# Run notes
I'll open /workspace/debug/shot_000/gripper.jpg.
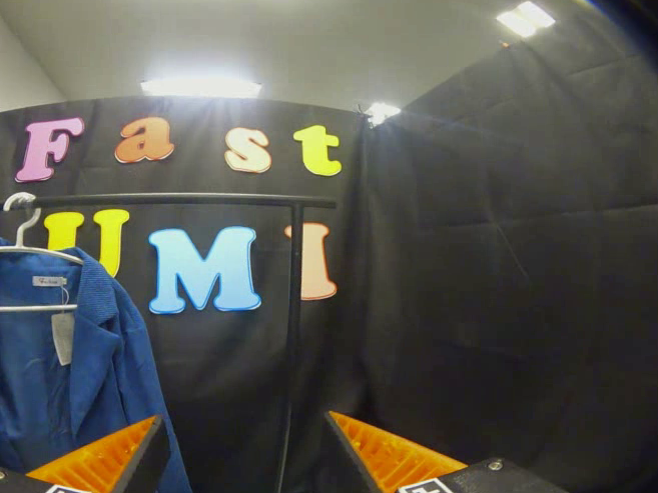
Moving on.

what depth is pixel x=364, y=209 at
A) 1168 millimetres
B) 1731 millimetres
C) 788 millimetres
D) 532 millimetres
A
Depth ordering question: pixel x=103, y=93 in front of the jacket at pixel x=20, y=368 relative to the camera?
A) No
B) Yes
A
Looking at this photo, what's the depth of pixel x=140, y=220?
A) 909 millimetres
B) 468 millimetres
A
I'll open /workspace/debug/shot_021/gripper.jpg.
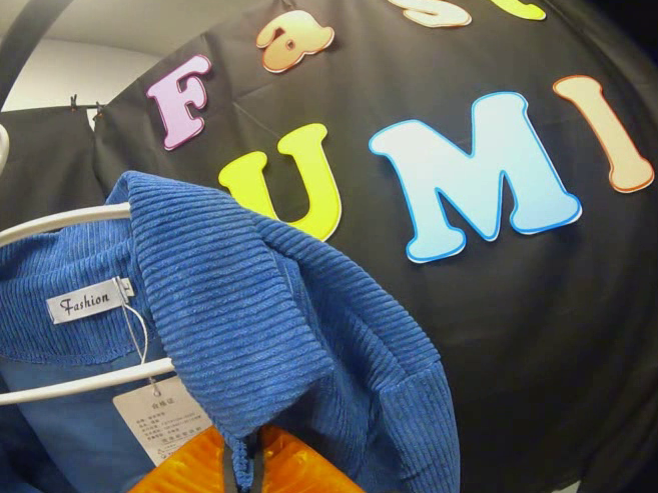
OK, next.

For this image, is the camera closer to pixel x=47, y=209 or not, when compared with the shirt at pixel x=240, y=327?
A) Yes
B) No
B
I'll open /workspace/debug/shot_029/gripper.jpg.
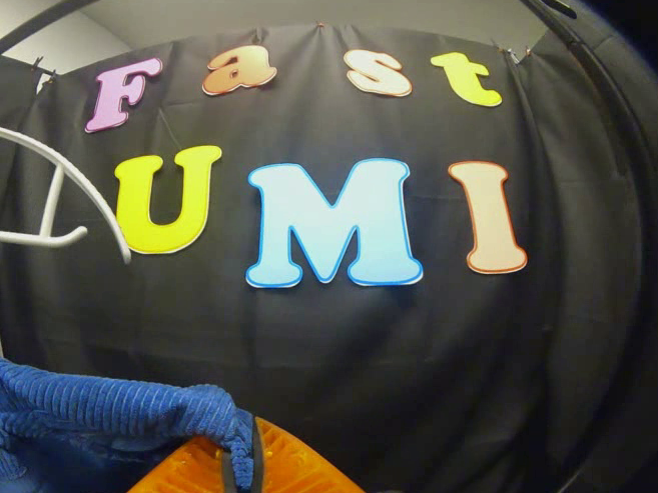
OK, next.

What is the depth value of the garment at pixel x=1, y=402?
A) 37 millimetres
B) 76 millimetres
B
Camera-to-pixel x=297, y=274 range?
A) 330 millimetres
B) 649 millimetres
B
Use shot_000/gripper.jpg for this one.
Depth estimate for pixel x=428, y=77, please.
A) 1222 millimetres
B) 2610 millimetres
B
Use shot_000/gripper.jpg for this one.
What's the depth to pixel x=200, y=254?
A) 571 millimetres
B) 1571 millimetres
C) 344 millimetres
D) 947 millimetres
D
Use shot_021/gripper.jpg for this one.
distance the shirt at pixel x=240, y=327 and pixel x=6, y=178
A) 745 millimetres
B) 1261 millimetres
B
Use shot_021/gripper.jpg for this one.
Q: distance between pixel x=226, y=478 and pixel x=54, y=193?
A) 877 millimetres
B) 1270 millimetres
B
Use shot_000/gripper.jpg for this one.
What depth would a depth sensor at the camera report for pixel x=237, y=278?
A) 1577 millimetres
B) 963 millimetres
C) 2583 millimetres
B
